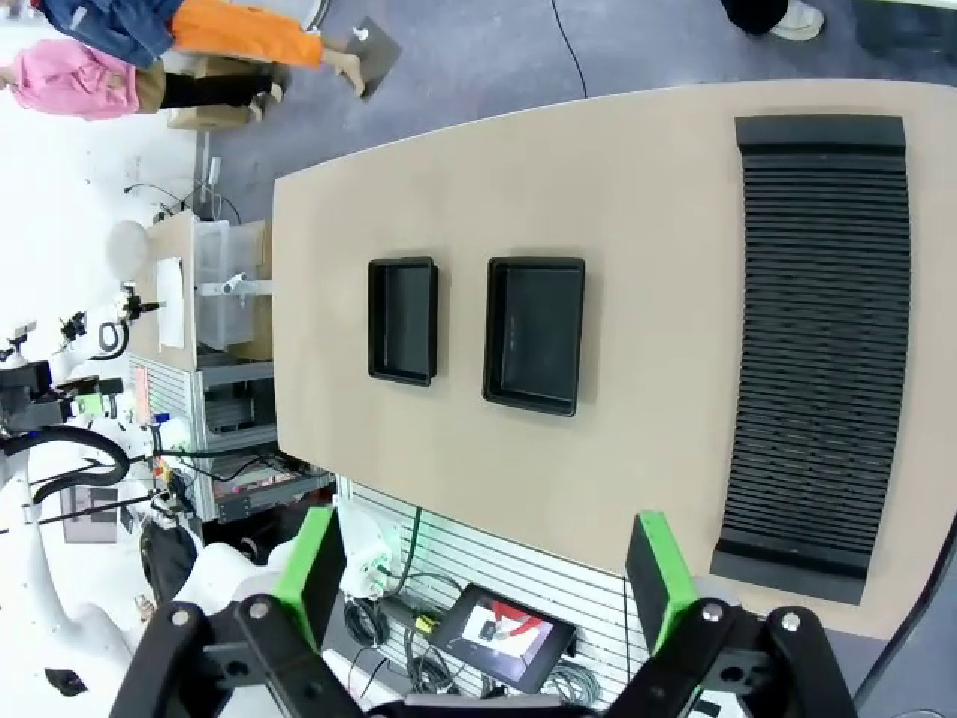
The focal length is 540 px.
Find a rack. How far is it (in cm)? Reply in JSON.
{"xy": [815, 337], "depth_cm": 45.5}
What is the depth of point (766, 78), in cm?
113.8
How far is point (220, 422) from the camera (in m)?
2.444
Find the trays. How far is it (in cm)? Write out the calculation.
Pixel: (534, 334)
Edge pixels: (486, 333), (580, 337)
Apparent span = sqrt((580 - 486)**2 + (337 - 333)**2) = 94 px
True span ~ 12.6 cm
Depth = focal length * true span / apparent span = 540 * 12.6 / 94 = 72.4 cm
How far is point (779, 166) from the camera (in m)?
0.448
